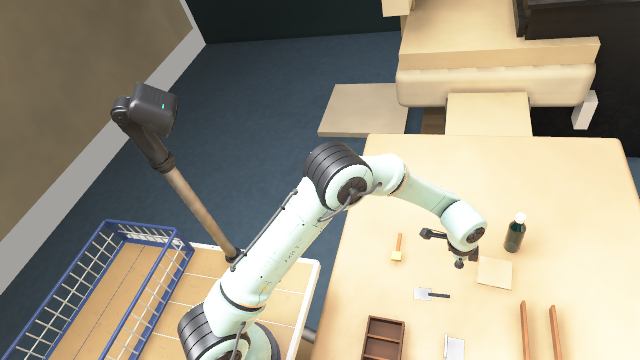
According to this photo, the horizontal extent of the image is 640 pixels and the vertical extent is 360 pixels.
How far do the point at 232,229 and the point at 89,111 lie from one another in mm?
2127

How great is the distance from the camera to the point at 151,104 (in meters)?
0.672

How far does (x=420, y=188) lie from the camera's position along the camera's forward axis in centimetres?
77.1

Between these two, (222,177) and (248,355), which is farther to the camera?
(222,177)

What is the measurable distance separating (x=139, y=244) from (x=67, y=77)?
285.5cm

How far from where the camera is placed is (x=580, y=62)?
1752 mm

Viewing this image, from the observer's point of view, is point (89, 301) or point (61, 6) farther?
point (61, 6)

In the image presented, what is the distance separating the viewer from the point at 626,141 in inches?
81.91

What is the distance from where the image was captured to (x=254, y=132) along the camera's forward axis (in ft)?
10.042

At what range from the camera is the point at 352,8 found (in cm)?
357.9

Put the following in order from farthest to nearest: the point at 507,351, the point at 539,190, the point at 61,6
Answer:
1. the point at 61,6
2. the point at 539,190
3. the point at 507,351

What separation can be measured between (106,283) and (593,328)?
1346 millimetres

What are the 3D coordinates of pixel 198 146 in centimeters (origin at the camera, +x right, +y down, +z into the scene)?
(-101.6, -28.0, 309.8)

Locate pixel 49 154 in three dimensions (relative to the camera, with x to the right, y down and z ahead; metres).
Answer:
(-2.299, -0.217, 3.147)

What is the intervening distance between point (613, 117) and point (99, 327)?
2504 millimetres

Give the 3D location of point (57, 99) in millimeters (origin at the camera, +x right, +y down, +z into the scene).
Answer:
(-2256, -692, 3182)

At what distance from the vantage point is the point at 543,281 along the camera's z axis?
103.0cm

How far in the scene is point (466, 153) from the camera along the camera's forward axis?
1.390 m

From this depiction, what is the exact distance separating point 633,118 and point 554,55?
2.117ft

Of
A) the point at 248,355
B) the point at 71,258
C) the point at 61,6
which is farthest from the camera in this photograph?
the point at 61,6

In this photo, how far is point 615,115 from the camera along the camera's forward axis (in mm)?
1979

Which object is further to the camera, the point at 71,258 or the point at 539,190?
the point at 71,258

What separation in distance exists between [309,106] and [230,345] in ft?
8.574
